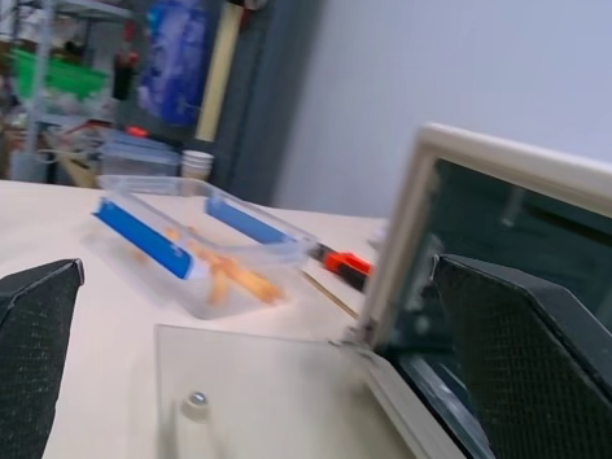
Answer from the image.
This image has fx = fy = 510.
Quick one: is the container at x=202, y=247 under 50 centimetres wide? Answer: yes
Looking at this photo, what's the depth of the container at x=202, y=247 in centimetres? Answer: 41 centimetres
